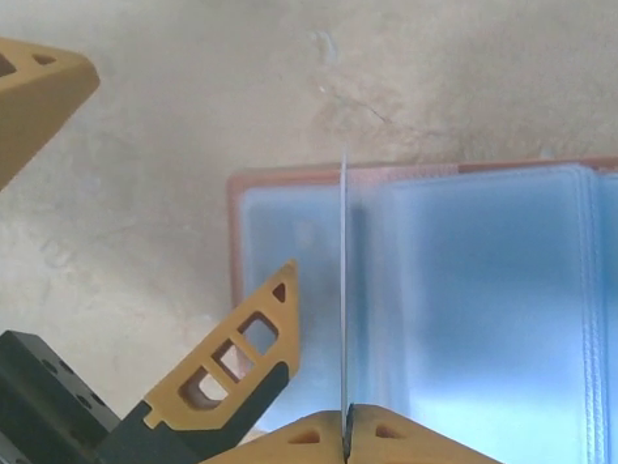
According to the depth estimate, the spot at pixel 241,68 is 0.21 m from the camera.
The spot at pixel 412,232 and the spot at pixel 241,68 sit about 0.10 m from each other.
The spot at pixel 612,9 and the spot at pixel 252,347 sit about 0.13 m from each other.
